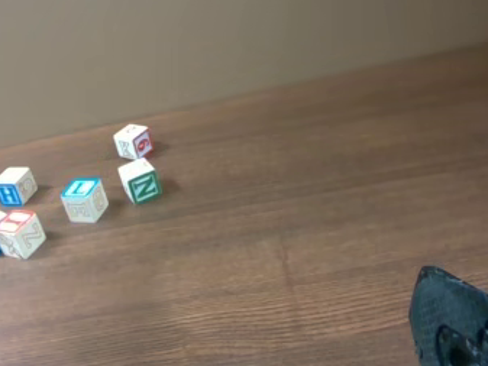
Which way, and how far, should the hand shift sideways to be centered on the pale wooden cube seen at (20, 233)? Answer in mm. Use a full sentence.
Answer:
The side-to-side move that centers the gripper on the pale wooden cube seen at (20, 233) is 146 mm to the left.
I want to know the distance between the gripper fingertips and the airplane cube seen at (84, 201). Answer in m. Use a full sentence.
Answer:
From the end effector fingertips to the airplane cube seen at (84, 201) it is 0.356 m.
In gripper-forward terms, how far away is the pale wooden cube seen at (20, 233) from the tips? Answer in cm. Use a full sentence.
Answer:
In the gripper's forward direction, the gap from the tips to the pale wooden cube seen at (20, 233) measures 25.9 cm.
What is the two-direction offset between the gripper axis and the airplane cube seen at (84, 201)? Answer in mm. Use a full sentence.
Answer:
The alignment correction needed for the airplane cube seen at (84, 201) in the tool frame is 95 mm to the left and 182 mm down.
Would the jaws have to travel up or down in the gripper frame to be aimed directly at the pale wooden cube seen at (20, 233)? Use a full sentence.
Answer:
To aim directly at the pale wooden cube seen at (20, 233), the end effector must shift, in its own frame, down.
